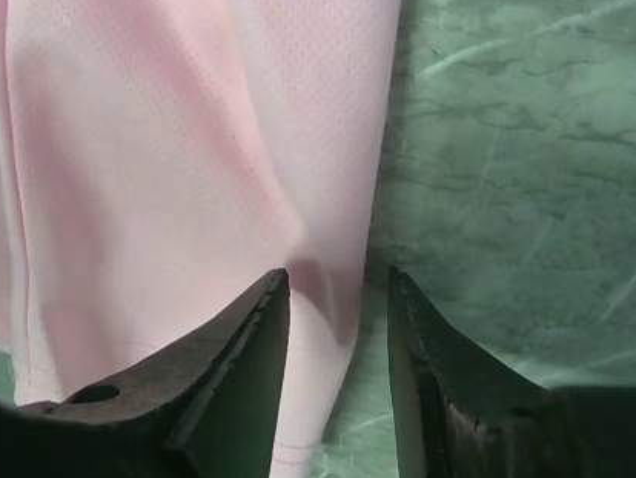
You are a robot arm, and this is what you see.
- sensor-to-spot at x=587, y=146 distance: 11.9 cm
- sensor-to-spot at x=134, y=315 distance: 19.0 cm
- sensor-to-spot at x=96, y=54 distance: 14.5 cm
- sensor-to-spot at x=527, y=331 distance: 14.7 cm
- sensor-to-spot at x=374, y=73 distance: 12.4 cm
